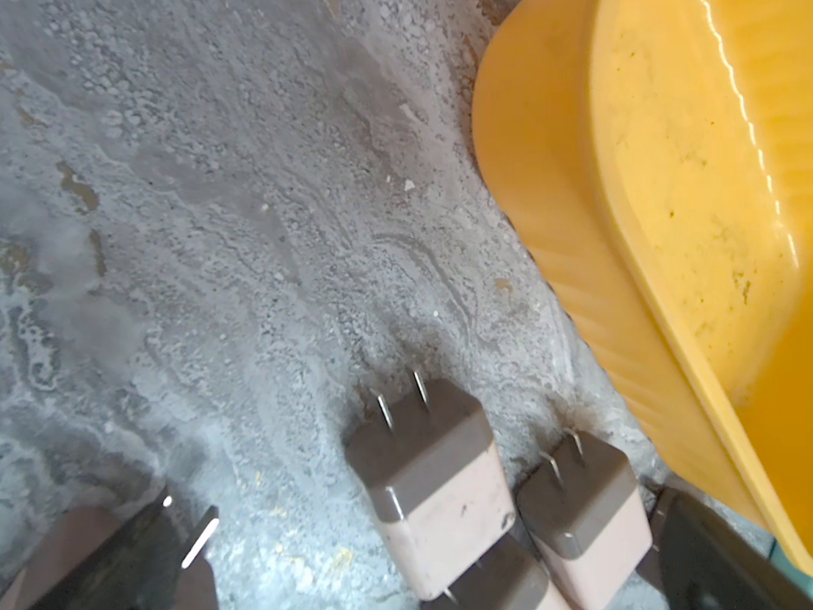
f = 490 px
<question>To slide the yellow tub at column 711, row 140 toward the centre of the photo, which side of it should I push, right or left?
A. left
B. right</question>
<answer>B</answer>
<question>Splitting the image down the middle, would the right piece hold more or less of the yellow tub at column 711, row 140 than the left piece?
A. less
B. more</question>
<answer>B</answer>
